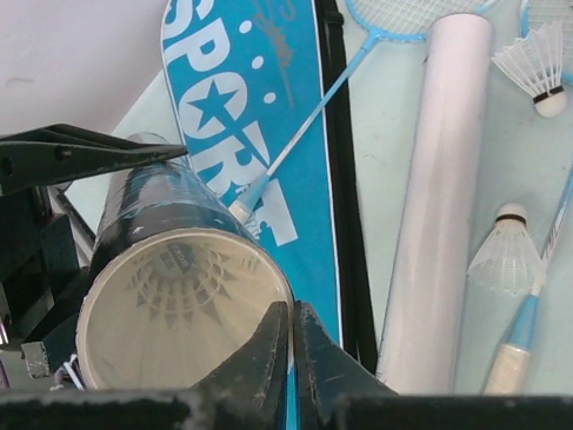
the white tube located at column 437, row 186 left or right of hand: right
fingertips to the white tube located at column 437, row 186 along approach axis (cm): 23.1
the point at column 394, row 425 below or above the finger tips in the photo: below
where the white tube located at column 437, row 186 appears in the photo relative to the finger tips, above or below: above
